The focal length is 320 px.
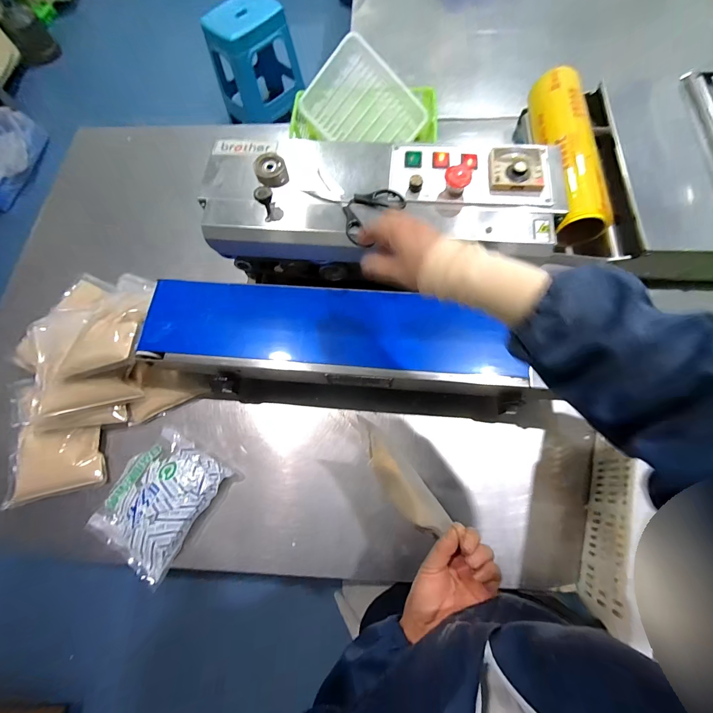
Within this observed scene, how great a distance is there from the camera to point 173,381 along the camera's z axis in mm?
638

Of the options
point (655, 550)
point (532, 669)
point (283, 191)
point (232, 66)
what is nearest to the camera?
point (532, 669)

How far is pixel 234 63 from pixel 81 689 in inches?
97.84

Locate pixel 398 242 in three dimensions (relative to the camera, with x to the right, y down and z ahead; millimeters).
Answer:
(41, -110, 313)

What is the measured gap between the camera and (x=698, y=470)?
211 millimetres

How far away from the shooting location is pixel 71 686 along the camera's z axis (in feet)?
3.40

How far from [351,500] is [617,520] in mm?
405

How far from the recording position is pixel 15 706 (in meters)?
0.95

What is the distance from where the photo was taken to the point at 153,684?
1156 millimetres

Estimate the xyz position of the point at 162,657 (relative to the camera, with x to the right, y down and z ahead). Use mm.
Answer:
(-716, 1112, 1187)

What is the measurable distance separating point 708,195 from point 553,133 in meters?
0.31

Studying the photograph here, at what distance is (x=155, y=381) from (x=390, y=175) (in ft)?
1.87

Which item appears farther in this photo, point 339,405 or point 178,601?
point 178,601

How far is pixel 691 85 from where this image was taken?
2.258 ft

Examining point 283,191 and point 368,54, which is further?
point 368,54

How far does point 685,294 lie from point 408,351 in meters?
0.58

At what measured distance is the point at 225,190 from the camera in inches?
18.93

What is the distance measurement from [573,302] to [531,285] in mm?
33

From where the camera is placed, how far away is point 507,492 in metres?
0.58

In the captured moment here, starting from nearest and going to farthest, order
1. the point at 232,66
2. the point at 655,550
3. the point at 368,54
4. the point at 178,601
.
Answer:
the point at 655,550
the point at 368,54
the point at 178,601
the point at 232,66

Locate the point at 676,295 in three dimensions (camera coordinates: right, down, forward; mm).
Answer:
(647, -123, 650)

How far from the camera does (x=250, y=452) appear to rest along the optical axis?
62.2 cm

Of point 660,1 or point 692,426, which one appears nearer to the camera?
point 692,426
